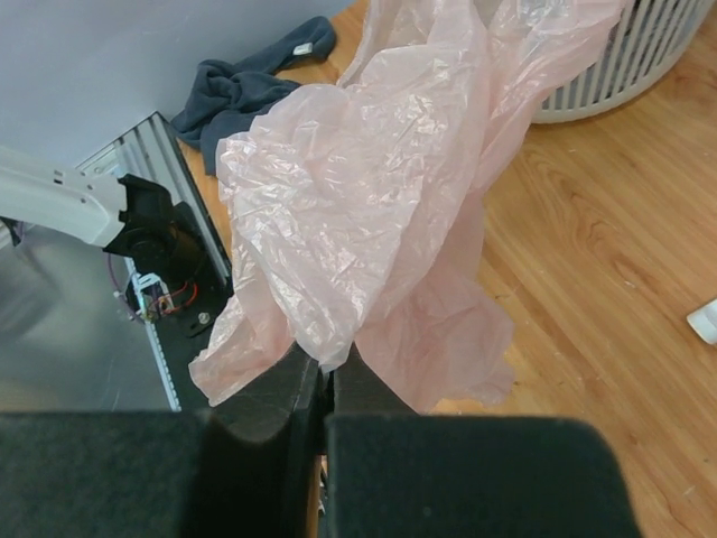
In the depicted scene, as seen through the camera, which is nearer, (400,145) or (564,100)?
(400,145)

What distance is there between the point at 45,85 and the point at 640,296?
79.0 centimetres

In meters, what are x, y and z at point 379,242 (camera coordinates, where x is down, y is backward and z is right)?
(-0.006, -0.116, 0.005)

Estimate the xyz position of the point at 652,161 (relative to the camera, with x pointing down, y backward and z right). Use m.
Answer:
(-0.112, -0.507, 0.308)

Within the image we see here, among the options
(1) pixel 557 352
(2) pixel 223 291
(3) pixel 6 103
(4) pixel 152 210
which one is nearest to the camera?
(1) pixel 557 352

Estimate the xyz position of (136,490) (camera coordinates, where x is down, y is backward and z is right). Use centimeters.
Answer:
(1.4, -3.0, -1.4)

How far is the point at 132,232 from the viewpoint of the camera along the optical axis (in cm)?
49.1

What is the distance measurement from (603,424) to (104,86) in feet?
2.54

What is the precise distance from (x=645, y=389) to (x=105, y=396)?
0.60 meters

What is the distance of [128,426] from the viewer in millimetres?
33

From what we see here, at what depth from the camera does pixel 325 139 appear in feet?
0.46

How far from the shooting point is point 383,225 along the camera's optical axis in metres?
0.12

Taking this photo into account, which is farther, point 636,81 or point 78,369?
point 78,369

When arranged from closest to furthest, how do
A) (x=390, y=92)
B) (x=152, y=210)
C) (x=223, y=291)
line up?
(x=390, y=92) < (x=152, y=210) < (x=223, y=291)

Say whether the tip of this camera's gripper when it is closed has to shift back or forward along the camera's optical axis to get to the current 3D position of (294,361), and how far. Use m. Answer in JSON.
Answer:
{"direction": "back", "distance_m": 0.044}

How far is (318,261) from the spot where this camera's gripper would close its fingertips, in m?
0.04

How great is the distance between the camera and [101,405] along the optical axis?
0.59 m

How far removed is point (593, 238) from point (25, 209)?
0.55 meters

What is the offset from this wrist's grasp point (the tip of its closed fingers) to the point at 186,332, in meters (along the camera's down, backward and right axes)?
(0.060, -0.441, -0.203)

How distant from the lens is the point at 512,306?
49.2cm

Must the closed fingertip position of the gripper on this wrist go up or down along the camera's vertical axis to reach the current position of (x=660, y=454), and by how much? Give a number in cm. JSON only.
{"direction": "down", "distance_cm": 13.7}

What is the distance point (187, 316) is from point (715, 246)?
0.57m

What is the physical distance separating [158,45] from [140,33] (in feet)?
0.10

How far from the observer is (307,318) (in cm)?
10.8

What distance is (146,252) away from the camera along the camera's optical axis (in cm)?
51.5

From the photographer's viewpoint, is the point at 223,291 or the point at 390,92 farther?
the point at 223,291

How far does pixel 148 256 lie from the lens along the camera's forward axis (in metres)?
0.52
